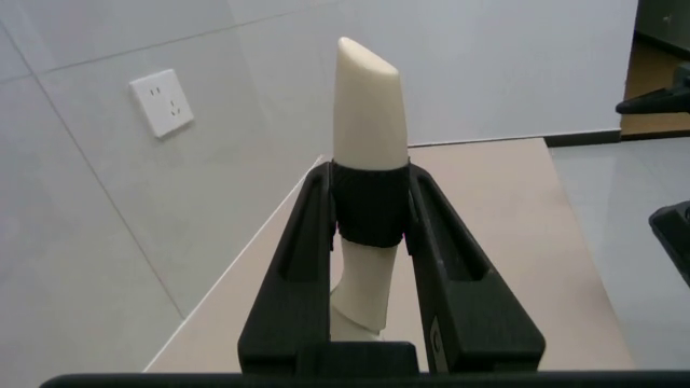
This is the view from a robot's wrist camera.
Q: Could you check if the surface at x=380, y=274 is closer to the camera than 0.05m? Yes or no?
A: No.
